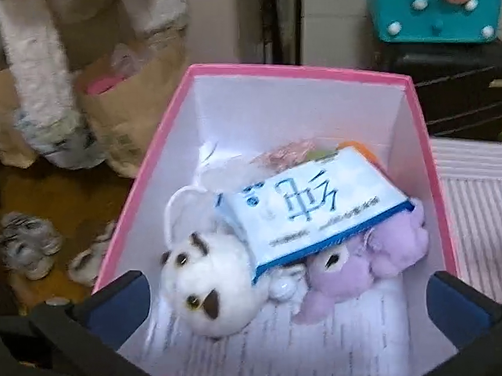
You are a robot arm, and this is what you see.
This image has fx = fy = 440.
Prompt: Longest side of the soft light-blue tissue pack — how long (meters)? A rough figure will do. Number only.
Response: 0.11

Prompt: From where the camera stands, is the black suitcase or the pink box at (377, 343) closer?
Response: pink box

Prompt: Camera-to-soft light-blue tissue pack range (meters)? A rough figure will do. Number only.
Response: 0.30

